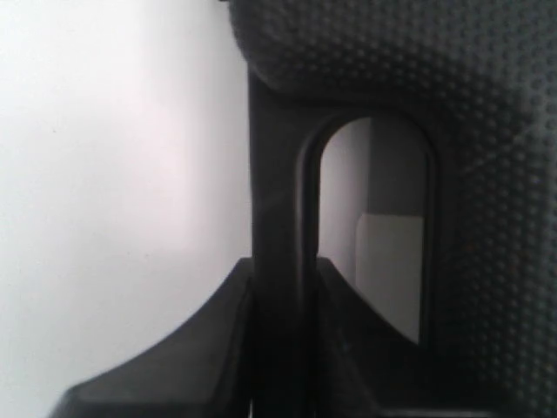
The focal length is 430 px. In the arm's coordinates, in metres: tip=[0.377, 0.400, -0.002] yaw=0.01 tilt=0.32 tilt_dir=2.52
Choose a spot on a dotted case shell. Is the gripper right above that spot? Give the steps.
Dotted case shell: pixel (487, 104)
Spot straight below the gripper: (283, 312)
Offset right in the image ≈ 0.041 m
Offset up in the image ≈ 0.056 m
Image right, in the arm's axes = (cos(yaw), sin(yaw)) = (cos(0.01), sin(0.01)) = (1.000, 0.010)
Image up, in the arm's axes = (-sin(yaw), cos(yaw)) = (-0.010, 1.000)
Move = offset right * image right + offset up * image up = 0.041 * (1.000, 0.010) + 0.056 * (-0.010, 1.000) = (0.040, 0.056) m
Goal = tip + move = (0.377, 0.400) + (0.040, 0.056) = (0.417, 0.456) m
Distance to move = sqrt(0.040^2 + 0.056^2) = 0.069 m
Lined up (within 0.02 m)? 0.069 >= 0.02, so no
